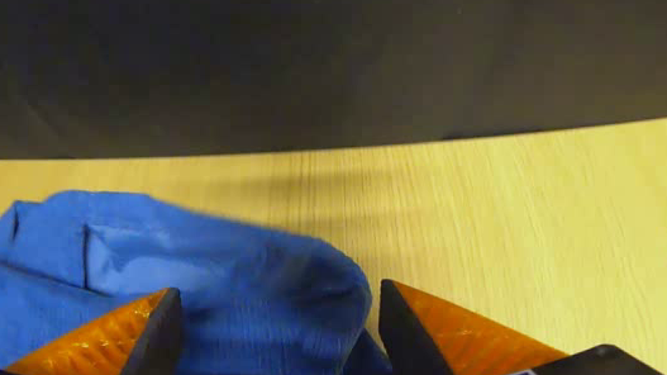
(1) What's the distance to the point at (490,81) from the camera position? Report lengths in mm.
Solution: 246 mm
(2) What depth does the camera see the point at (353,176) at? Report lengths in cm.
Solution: 28 cm
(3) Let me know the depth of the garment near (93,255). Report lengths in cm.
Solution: 23 cm
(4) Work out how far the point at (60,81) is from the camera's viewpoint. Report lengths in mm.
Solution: 218 mm
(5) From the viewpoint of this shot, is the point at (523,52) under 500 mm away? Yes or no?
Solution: yes
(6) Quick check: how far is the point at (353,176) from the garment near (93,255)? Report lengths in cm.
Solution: 19 cm
